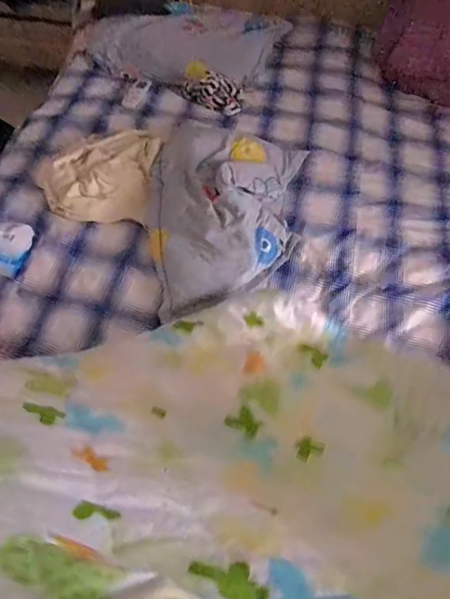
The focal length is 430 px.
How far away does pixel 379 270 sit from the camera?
1.063m

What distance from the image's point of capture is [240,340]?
0.862 meters

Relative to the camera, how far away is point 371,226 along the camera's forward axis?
45.22 inches

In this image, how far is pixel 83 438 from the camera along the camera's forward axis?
55.9 cm

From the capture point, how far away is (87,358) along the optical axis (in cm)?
78.7

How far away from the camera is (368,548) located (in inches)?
17.71

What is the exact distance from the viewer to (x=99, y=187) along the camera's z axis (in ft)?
3.788

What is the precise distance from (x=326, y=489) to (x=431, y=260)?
2.384 feet

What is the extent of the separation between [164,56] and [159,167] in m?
0.631

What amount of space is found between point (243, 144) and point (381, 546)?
1.009 meters

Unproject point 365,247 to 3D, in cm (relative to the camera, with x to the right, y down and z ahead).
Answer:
(36.4, -13.5, 111.0)

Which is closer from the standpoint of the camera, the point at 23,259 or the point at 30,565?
the point at 30,565

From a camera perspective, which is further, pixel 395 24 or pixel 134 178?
pixel 395 24

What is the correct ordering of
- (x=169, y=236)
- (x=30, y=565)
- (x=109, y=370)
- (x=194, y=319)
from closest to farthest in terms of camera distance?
(x=30, y=565) → (x=109, y=370) → (x=194, y=319) → (x=169, y=236)

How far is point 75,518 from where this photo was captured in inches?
16.29

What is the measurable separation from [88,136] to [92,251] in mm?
382

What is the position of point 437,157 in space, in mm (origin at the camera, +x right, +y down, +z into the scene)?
(647, -433, 1296)

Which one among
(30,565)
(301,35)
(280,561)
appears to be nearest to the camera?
(30,565)

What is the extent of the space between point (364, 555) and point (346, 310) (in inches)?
24.88

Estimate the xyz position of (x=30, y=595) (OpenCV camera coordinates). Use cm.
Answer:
(-11.8, 18.0, 26.8)

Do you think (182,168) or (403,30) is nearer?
(182,168)

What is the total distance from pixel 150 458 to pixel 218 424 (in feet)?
0.535

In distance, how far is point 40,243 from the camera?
3.615ft
